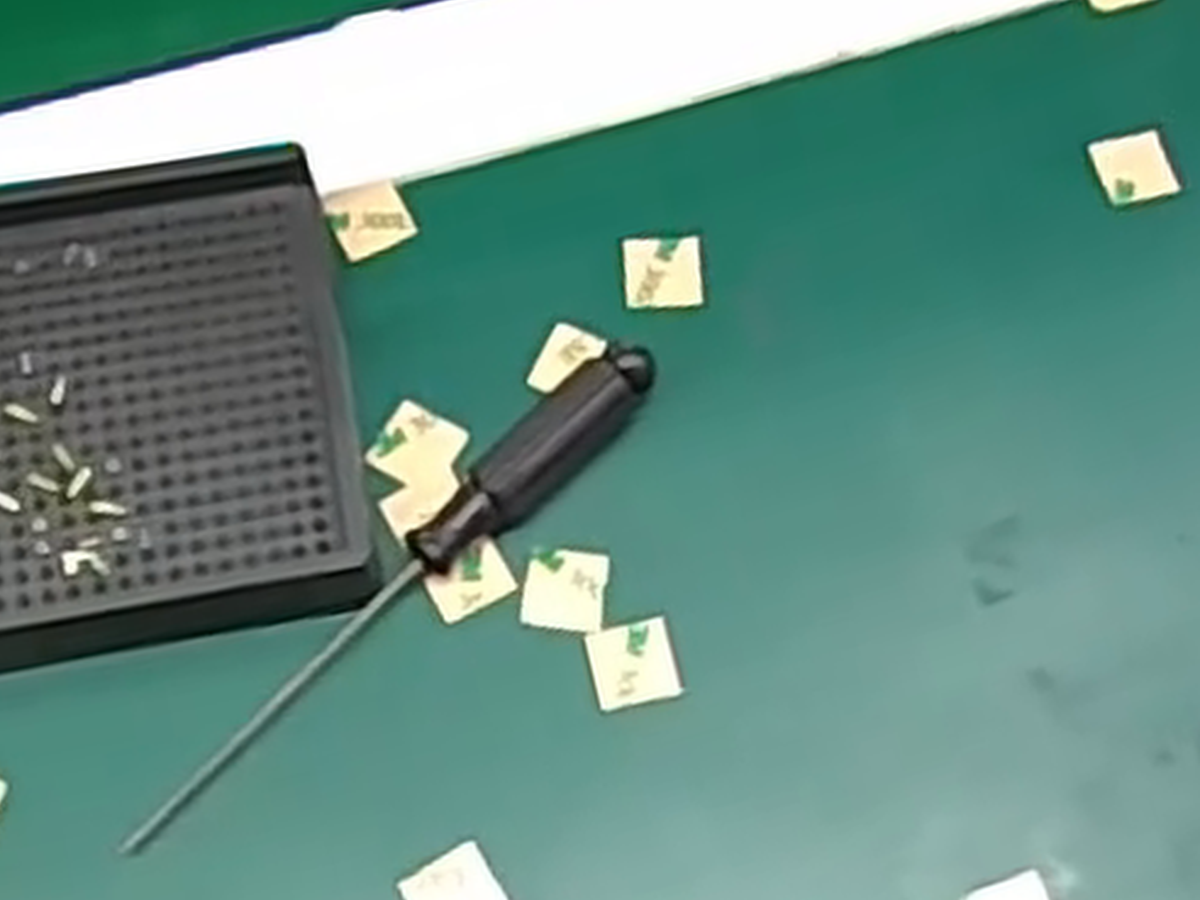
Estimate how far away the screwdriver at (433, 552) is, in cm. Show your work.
Edge pixels: (645, 347), (139, 852)
Real size across the line of sight ≈ 13.4 cm
Size in pixels = sqrt((645 - 139)^2 + (852 - 347)^2) = 715 px
Focal length ≈ 1830 px
Depth = focal length * real size / size in pixels = 1830 * 13.4 / 715 = 34.3 cm
